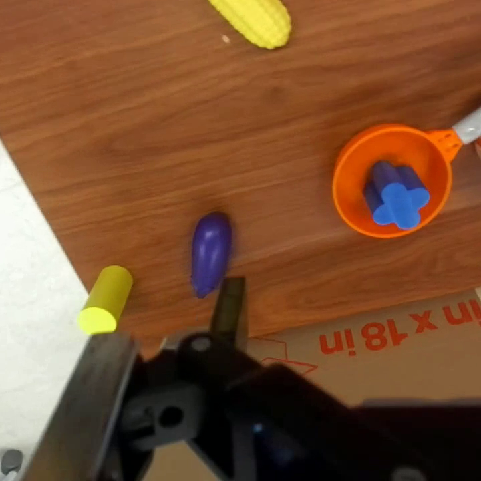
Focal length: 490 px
To place the pot near (349,181) at the yellow cylinder, the robot would have to move it horizontally to the left in the image.
Since the purple eggplant won't move, the yellow cylinder must go to the right in the image to meet it.
Looking at the image, the yellow cylinder is positioned relative to the pot near (349,181) in this vertical direction: down.
